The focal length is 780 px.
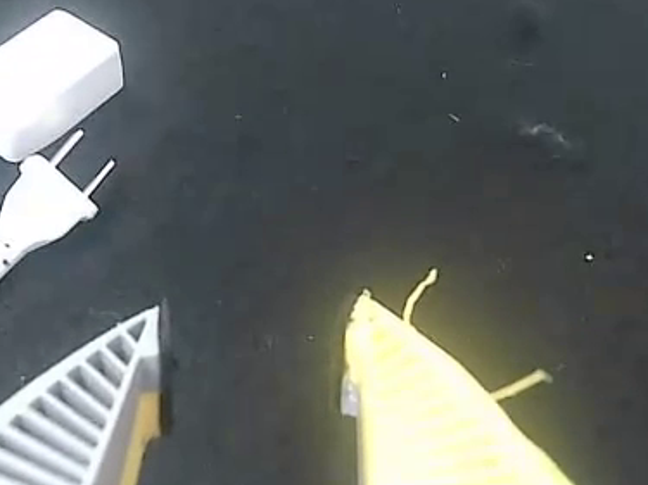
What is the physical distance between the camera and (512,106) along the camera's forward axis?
0.882 feet

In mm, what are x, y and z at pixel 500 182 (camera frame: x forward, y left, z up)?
(249, -54, 19)

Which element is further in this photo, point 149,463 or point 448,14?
point 448,14

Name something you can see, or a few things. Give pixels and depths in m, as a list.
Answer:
- white adapter block (40, 83): 0.219 m
- loose plug (33, 214): 0.202 m

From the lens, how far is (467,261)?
0.231 metres

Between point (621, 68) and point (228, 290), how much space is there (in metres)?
0.168

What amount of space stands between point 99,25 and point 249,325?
12.6 cm

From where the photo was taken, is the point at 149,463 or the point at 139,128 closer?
the point at 149,463

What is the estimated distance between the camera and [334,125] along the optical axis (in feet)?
0.829

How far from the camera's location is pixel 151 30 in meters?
0.266

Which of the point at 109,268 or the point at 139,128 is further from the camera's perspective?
the point at 139,128

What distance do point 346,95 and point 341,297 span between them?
0.077 meters

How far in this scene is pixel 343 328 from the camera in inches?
8.36

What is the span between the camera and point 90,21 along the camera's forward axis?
0.263 metres

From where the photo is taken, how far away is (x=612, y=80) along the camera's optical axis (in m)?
0.283

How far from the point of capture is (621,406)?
0.212 m

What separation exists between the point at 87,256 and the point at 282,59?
10.0 centimetres

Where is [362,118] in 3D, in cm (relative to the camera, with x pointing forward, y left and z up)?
(25.6, -1.2, 4.0)
